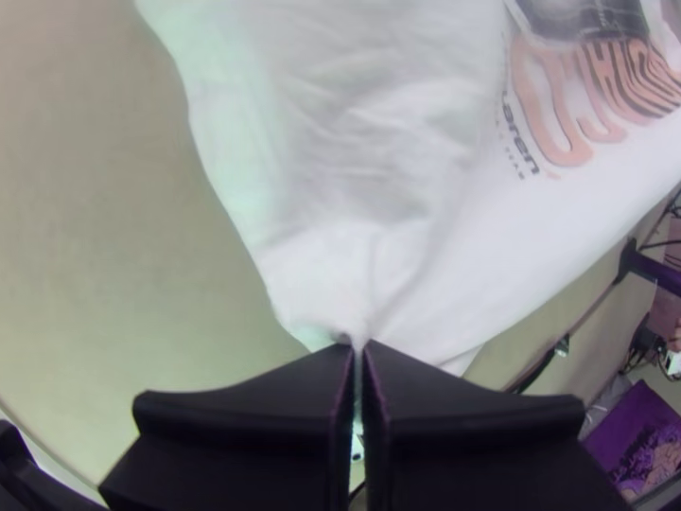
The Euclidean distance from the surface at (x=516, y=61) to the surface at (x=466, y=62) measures 0.05m.
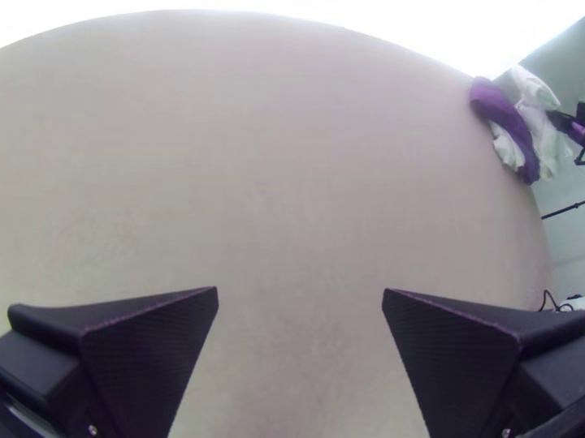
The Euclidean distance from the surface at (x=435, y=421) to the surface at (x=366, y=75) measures 0.45m.
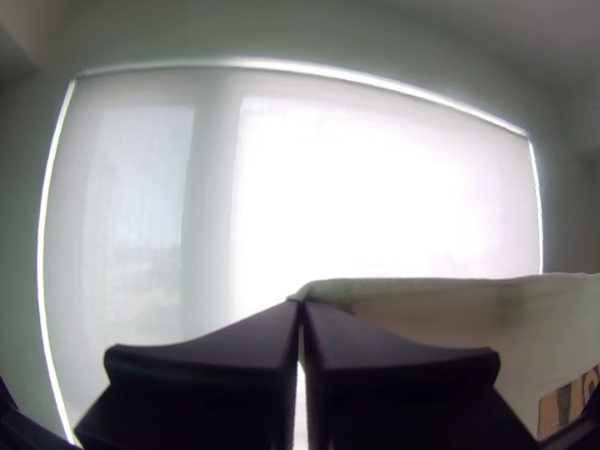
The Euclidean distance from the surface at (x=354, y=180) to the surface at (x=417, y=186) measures 0.18m.
